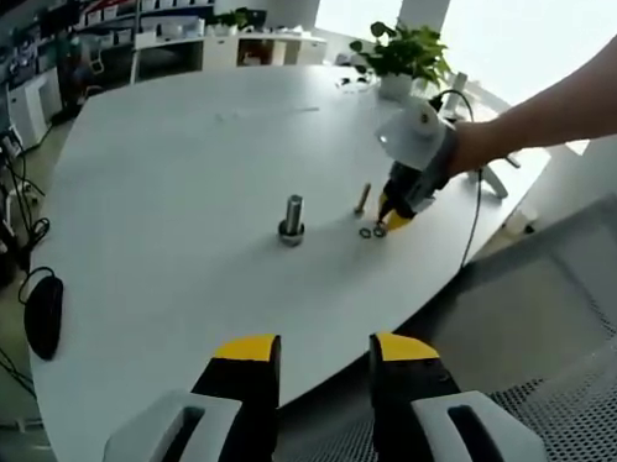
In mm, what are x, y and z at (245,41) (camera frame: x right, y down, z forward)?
(-953, -2719, 2986)

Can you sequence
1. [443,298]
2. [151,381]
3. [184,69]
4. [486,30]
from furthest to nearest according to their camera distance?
[184,69] → [486,30] → [443,298] → [151,381]

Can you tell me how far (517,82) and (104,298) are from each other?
3.13 metres

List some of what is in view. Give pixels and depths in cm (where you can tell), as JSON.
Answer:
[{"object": "potted plant", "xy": [406, 52], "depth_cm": 76.6}, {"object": "black mouse", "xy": [43, 314]}, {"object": "washers", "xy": [372, 232], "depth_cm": 38.9}, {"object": "stud", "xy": [292, 219], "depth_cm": 32.2}, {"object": "mesh chair", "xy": [576, 326]}]

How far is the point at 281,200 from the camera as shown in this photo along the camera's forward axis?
408 mm

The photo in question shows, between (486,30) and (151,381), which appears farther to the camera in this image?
(486,30)

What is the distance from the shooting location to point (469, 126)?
259 millimetres

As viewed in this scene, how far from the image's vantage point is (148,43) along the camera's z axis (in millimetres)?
1771

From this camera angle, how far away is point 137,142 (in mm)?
475

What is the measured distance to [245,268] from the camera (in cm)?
31.3

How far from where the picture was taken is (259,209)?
387 mm

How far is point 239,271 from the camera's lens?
0.31m

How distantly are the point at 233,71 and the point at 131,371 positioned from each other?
113.6 centimetres

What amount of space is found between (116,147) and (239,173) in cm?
32.6

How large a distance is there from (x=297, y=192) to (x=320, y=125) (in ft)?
0.95

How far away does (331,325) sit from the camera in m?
0.28

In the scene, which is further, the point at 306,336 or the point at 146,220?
the point at 146,220

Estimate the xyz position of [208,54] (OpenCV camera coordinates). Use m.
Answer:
(-1.138, -1.923, 2.266)
